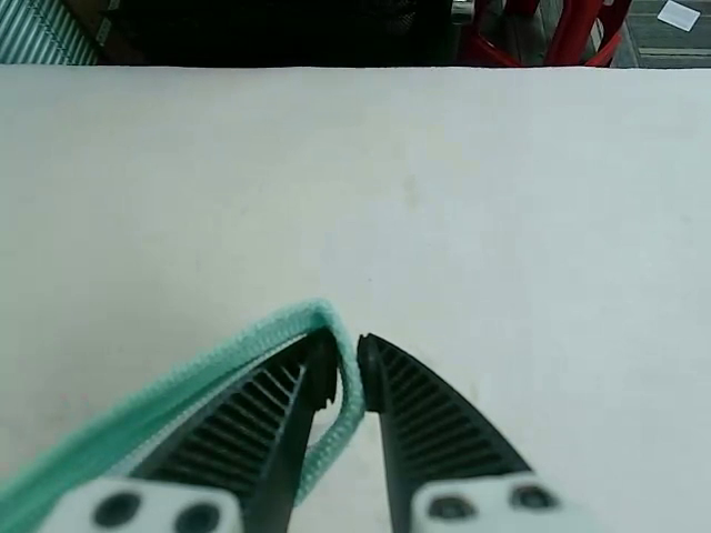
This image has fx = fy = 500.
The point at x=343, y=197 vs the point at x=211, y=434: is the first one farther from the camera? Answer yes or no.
Yes
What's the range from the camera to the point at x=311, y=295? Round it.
32 cm
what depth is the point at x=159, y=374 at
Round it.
31 cm
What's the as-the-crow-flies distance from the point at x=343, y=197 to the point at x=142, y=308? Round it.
15 cm
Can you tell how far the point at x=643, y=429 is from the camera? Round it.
29 cm
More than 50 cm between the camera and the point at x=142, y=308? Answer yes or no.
No
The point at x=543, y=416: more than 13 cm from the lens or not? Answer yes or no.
Yes
